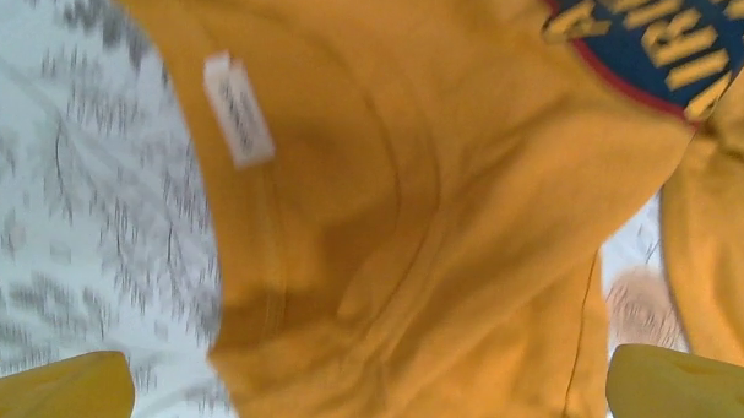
The cloth at (441, 115) is at a depth of 20.3 centimeters.
The white sewn-in label is at a depth of 19.8 centimeters.
Centering the claw on the cloth at (441, 115) means moving it 3.3 centimeters right and 1.4 centimeters up.
In the photo, the white sewn-in label is found to the left of the gripper.
In the eye-in-hand camera, the up/down gap between the gripper's aim and the white sewn-in label is 2.8 centimeters up.
